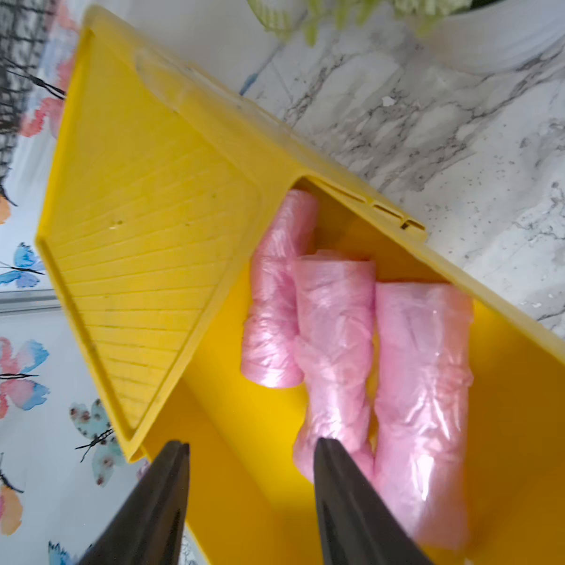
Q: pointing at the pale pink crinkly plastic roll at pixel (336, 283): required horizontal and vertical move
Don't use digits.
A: Right four centimetres; up two centimetres.
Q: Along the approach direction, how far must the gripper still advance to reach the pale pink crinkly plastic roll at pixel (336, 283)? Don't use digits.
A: Six centimetres.
